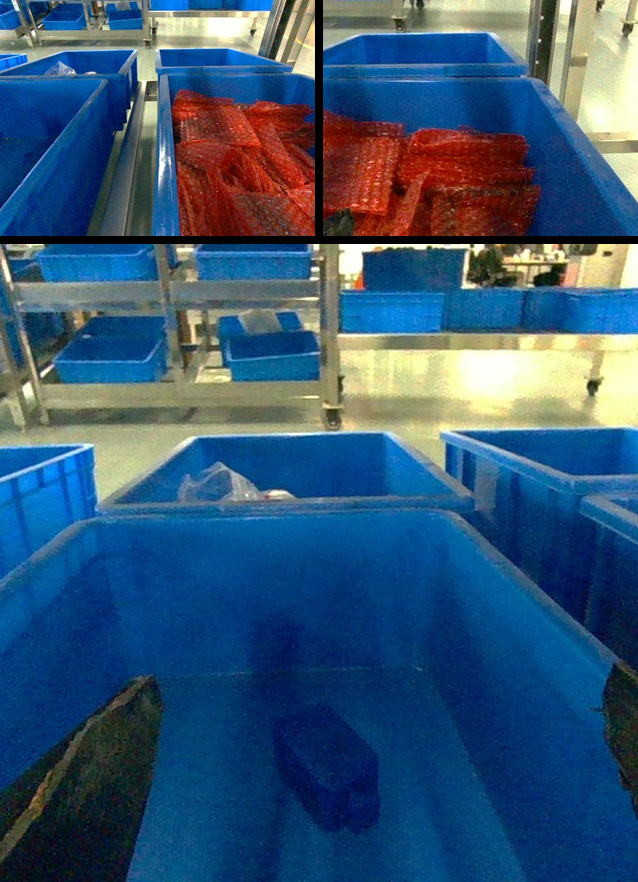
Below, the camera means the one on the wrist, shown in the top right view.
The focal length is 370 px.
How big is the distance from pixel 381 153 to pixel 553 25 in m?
0.494

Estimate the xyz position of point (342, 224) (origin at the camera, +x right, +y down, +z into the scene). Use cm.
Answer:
(-3.4, 2.6, 8.8)

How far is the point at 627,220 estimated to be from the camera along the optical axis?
198 millimetres

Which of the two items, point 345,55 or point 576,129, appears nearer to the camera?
point 576,129

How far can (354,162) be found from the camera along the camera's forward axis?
389mm

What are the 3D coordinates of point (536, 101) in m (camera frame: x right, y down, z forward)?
(0.064, -0.018, 0.431)

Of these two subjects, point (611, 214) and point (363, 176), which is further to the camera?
point (363, 176)

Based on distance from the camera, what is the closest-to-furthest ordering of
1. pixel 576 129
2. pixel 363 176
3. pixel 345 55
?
1. pixel 576 129
2. pixel 363 176
3. pixel 345 55

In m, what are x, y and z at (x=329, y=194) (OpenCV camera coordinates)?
(-0.145, 0.073, 0.346)

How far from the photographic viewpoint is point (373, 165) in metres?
0.385

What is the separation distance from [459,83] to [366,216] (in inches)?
8.76

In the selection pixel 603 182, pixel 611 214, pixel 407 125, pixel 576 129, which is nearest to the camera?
pixel 611 214

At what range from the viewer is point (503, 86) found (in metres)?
0.493

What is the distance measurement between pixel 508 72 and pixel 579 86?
0.348m

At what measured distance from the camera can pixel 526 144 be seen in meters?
0.422

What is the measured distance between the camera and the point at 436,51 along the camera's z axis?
943mm

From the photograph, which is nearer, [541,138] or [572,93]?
[541,138]

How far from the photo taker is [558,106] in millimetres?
388

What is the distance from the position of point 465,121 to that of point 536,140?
126mm

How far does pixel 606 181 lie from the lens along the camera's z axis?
0.780ft

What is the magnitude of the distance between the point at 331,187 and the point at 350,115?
0.512ft

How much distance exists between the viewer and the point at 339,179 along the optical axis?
367 millimetres

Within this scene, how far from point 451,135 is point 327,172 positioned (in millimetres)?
138
